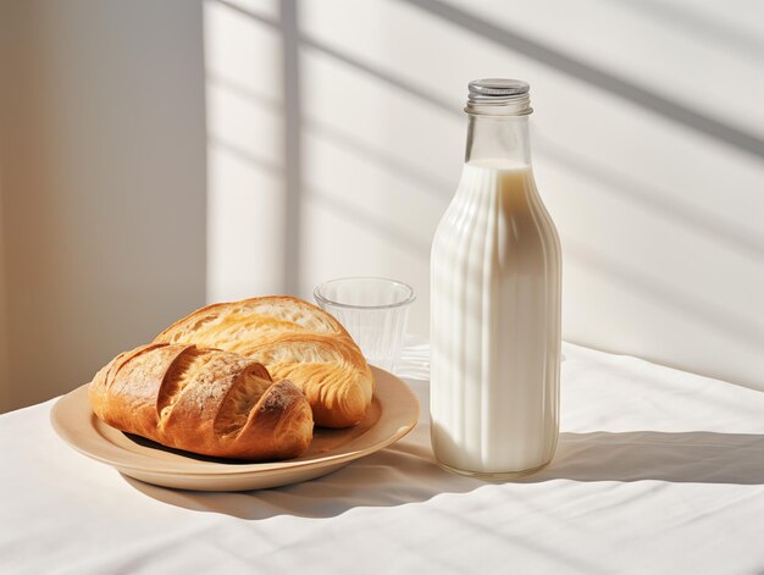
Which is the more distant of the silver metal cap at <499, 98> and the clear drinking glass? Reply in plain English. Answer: The clear drinking glass is the farther one.
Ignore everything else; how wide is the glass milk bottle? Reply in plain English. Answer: It's about 0.079m across.
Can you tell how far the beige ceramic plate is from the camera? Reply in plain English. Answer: It's about 0.953m away.
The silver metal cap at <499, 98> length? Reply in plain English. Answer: around 0.039m
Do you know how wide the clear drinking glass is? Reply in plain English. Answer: Something like 0.073m.
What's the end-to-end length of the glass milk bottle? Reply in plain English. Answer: It's 0.251m long.
